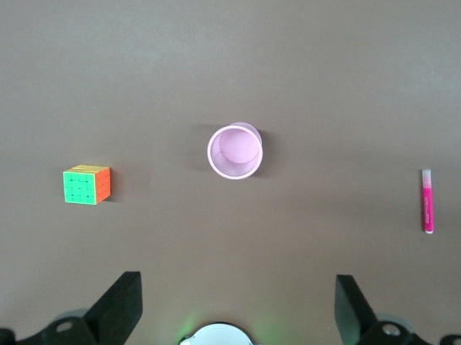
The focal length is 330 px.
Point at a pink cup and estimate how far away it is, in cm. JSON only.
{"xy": [235, 146], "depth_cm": 62.7}
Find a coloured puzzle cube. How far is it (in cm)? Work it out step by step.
Position in the image: (86, 182)
Edges: (86, 165), (86, 204)
Span in the image = 204 - 165 = 39 px
Physical span ~ 7.6 cm
Distance = focal length * physical span / span in the image = 330 * 7.6 / 39 = 64.3 cm
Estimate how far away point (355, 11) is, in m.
0.573
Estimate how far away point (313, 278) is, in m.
0.693
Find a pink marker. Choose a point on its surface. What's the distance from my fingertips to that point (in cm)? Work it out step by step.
Where the fingertips would meet: at (238, 295), depth ~ 16.4 cm
Pink marker: at (427, 175), depth ~ 63.0 cm
Forward = object depth - fingertip depth = 63.0 - 16.4 = 46.6 cm
Right of the fingertips ~ 33.5 cm
Down from the fingertips ~ -5.4 cm
Straight-line distance = sqrt(forward**2 + right**2 + down**2) = sqrt(46.6**2 + 33.5**2 + (-5.4)**2) = 57.6 cm
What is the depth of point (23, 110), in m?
0.629
